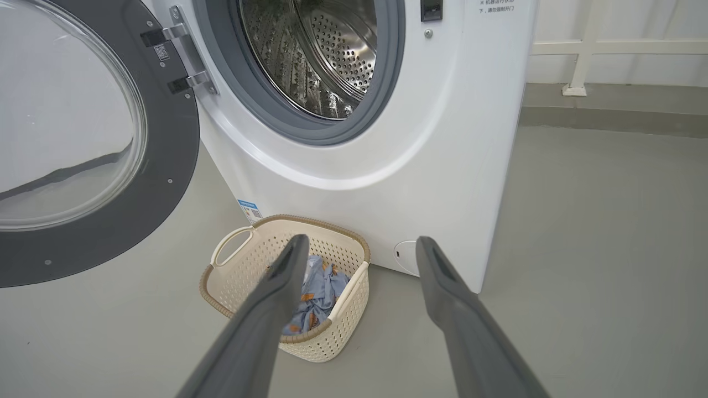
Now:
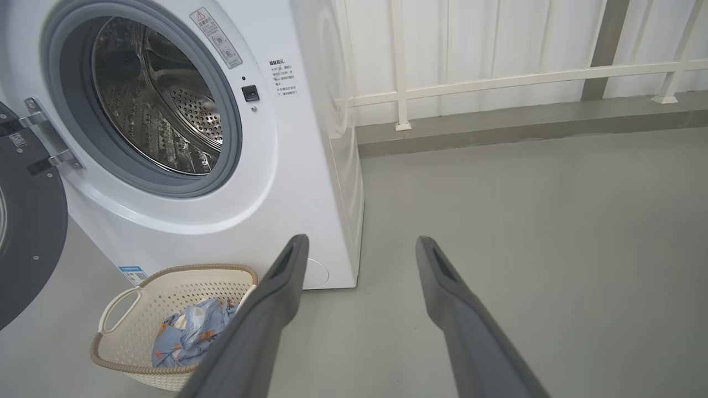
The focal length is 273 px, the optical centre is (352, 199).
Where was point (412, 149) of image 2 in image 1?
[578, 125]
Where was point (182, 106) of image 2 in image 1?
[320, 36]
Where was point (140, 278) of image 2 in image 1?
[255, 216]
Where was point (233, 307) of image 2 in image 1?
[336, 275]
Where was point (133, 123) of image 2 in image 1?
[270, 50]
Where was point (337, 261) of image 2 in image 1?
[474, 259]
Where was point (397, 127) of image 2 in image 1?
[566, 90]
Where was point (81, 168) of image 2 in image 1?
[215, 93]
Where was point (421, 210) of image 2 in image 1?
[587, 213]
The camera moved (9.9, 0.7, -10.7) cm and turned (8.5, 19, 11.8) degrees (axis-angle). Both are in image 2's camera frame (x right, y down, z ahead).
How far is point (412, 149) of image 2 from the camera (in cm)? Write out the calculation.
In image 1: (578, 125)
Lens distortion: too large to triangulate
Depth ≈ 117.3 cm
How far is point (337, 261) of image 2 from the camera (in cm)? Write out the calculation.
In image 1: (474, 259)
Lens distortion: small
With the camera's turn undone = (474, 259) rotated by (-8.5, -19, -11.8) degrees = (392, 279)
Disparity in x = 392 - 337 = 55 px
Pixels from centre = 392 - 352 = 40 px
Depth = (focal length * move right - pixels from centre * move ahead) / disparity = (273 * 9.9 - 40 * (-10.7)) / 55 = (2702.7 - (-428)) / 55 = 3130.7 / 55 = 56.9 cm
